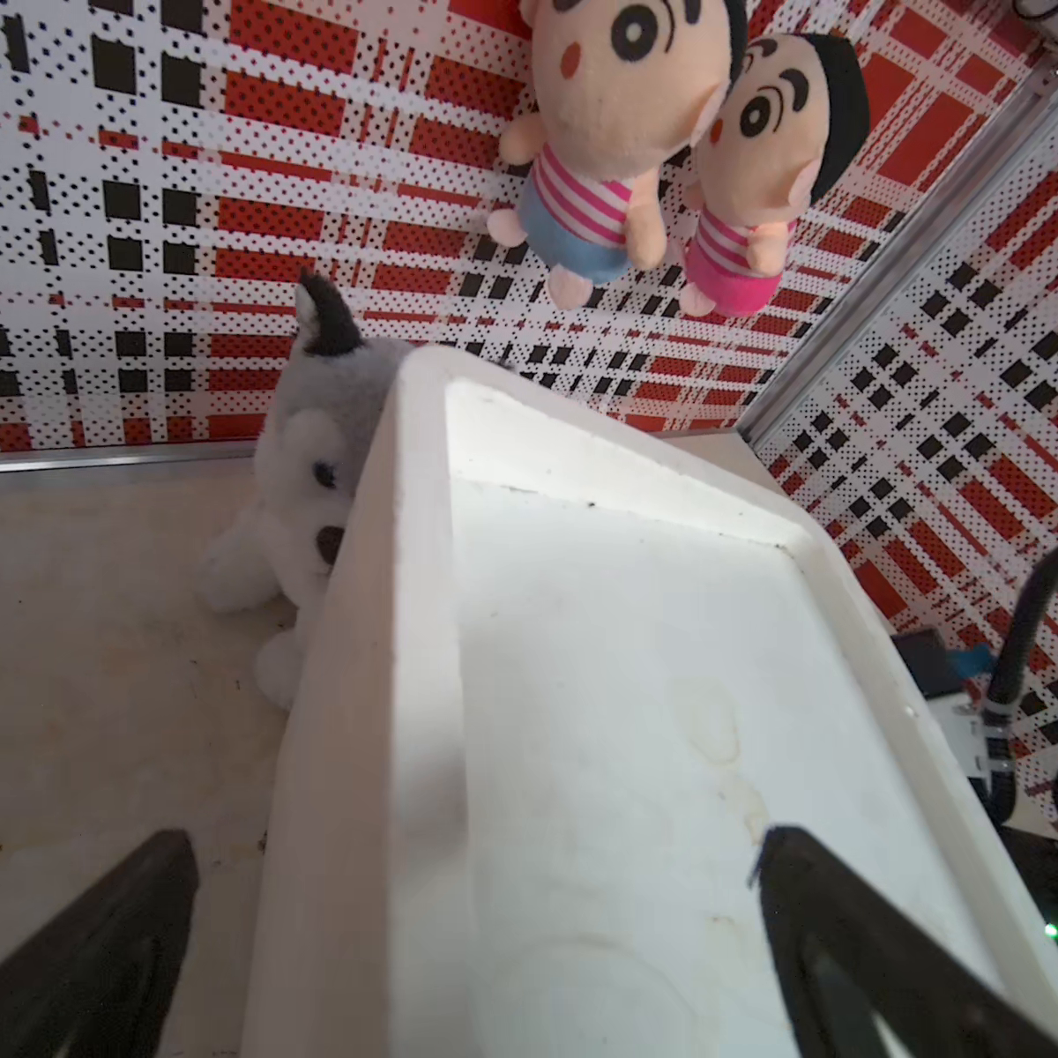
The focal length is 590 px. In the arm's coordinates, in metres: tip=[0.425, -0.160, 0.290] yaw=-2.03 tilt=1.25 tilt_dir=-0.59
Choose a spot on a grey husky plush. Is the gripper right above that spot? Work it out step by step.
Grey husky plush: at (274, 553)
Going straight down, the gripper lands at: (451, 877)
Offset right in the image ≈ -0.050 m
Offset up in the image ≈ 0.165 m
Image right, in the arm's axes = (cos(yaw), sin(yaw)) = (cos(-2.03), sin(-2.03)) = (-0.443, -0.896)
Image up, in the arm's axes = (-sin(yaw), cos(yaw)) = (0.896, -0.443)
Move = offset right × image right + offset up × image up = -0.050 × (-0.443, -0.896) + 0.165 × (0.896, -0.443) = (0.170, -0.028) m
Goal = tip + move = (0.425, -0.160) + (0.170, -0.028) = (0.595, -0.188) m
Length of the move = √(0.170² + (-0.028)²) = 0.172 m
Lined up (within 0.02 m)? 0.172 ≥ 0.02, so no
